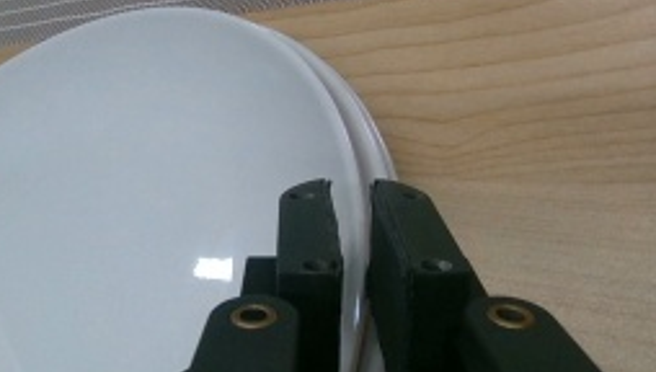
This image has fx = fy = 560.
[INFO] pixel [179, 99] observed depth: 179 mm.
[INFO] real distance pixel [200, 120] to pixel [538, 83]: 99 mm.
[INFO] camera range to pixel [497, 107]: 155 mm.
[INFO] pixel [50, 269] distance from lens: 178 mm.
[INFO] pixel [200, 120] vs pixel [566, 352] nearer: Pixel [566, 352].
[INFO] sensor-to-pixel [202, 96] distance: 174 mm.
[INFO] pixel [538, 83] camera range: 154 mm.
